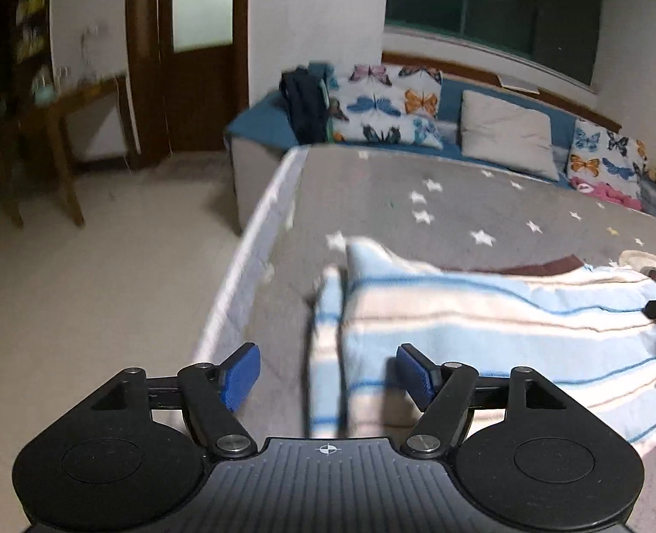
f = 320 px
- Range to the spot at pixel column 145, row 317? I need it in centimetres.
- around 105.3 centimetres
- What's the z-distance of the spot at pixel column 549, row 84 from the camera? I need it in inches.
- around 74.6 inches
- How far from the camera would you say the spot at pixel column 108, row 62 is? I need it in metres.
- around 1.510 metres
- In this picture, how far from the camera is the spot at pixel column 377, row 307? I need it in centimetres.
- around 18.5 centimetres
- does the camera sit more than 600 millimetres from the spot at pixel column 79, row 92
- yes
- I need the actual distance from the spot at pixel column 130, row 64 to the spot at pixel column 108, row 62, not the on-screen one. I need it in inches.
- around 7.9 inches
